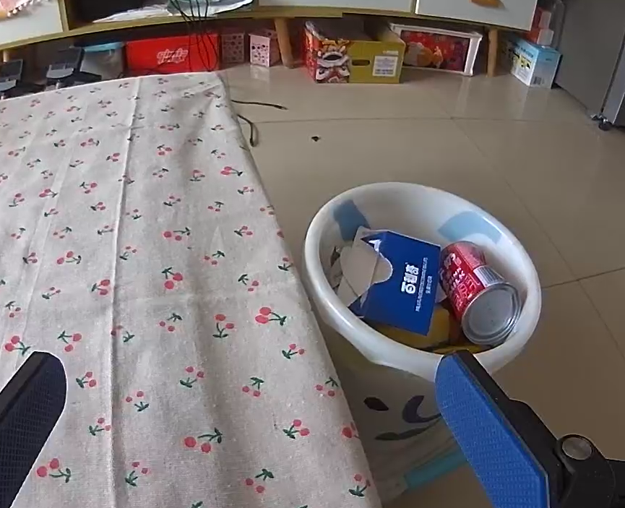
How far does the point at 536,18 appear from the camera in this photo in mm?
1316

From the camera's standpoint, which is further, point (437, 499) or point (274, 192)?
point (274, 192)

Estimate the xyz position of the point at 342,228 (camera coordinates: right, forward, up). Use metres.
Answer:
(0.026, 0.375, 0.021)

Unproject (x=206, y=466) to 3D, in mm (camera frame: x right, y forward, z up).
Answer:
(-48, 193, -103)

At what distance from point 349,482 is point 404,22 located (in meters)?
1.41

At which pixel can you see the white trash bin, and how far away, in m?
(322, 240), 0.334 m

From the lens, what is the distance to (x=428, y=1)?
117.7 cm

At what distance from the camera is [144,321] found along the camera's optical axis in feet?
0.81

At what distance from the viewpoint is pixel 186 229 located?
308 mm

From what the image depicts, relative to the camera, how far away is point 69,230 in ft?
0.97

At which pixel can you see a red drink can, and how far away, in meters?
[474,287], 0.310 meters

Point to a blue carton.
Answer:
(402, 291)

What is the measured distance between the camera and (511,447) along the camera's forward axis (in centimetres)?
7.4

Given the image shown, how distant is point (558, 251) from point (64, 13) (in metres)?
1.35

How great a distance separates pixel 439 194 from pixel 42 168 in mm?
361

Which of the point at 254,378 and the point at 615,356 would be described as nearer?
the point at 254,378

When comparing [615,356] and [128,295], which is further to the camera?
[615,356]

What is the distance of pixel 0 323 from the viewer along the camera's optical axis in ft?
0.76

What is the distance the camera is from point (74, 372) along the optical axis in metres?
0.22

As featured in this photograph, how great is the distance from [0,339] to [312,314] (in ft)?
0.65
